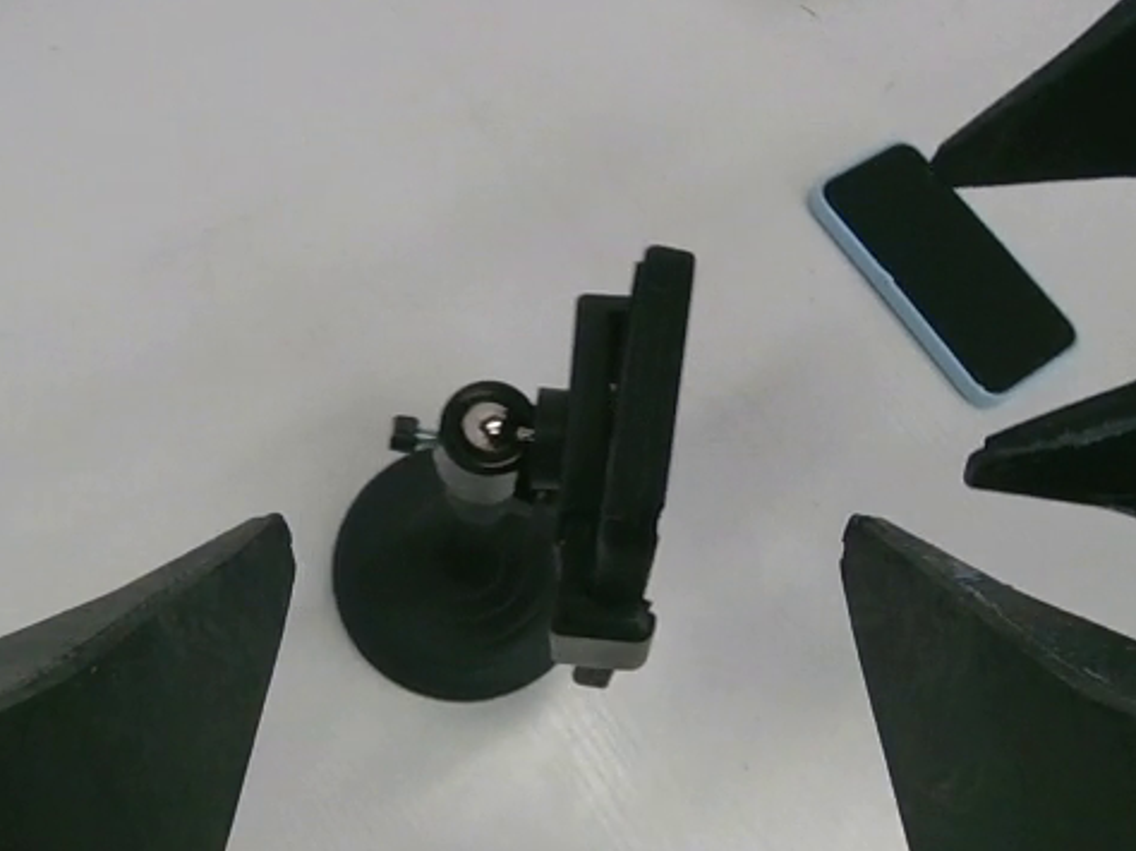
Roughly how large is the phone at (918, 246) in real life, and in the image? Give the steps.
True size ≈ 14.1 cm
Edges: (851, 169), (1029, 373)
Size in the image = sqrt((1029 - 851)^2 + (373 - 169)^2) = 271 px
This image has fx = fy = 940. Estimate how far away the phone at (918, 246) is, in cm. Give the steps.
Distance from the camera = focal length * true size / size in the image = 940 * 14.1 / 271 = 48.9 cm
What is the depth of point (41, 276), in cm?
42.8
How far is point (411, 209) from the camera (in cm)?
46.7
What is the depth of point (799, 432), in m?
0.450
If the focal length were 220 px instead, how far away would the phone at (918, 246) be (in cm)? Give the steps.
Distance from the camera = focal length * true size / size in the image = 220 * 14.1 / 271 = 11.4 cm
